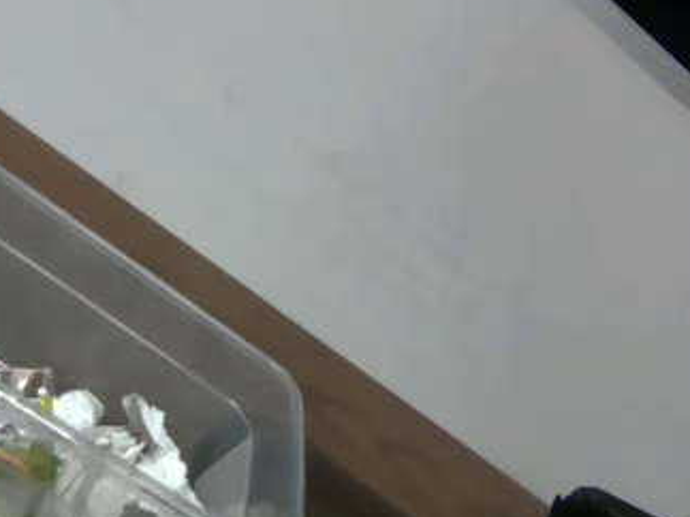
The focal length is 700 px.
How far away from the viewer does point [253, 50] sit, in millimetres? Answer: 574
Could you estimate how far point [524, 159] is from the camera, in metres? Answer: 0.626
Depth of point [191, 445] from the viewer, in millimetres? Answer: 377
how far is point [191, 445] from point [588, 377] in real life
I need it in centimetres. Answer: 46.3
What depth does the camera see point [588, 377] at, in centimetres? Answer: 71.6
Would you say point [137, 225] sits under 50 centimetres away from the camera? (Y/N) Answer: N.
